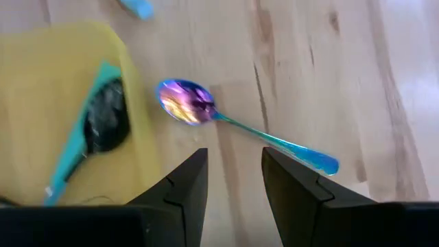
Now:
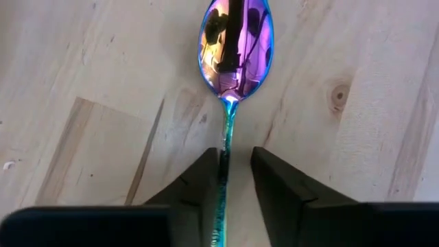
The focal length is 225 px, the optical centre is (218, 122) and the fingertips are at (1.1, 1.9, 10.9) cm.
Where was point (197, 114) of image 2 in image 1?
[274, 64]
